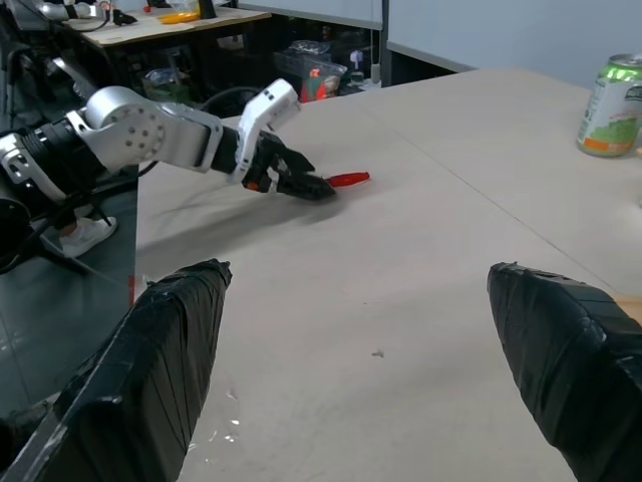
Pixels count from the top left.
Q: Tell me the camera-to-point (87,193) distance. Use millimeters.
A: about 363 millimeters
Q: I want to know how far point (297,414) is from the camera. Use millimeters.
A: about 260 millimeters
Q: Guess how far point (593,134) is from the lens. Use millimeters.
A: about 473 millimeters
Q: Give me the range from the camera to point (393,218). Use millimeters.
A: about 420 millimeters
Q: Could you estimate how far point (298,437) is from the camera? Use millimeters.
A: about 248 millimeters
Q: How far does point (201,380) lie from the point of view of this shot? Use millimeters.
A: about 81 millimeters
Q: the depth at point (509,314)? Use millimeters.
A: about 90 millimeters
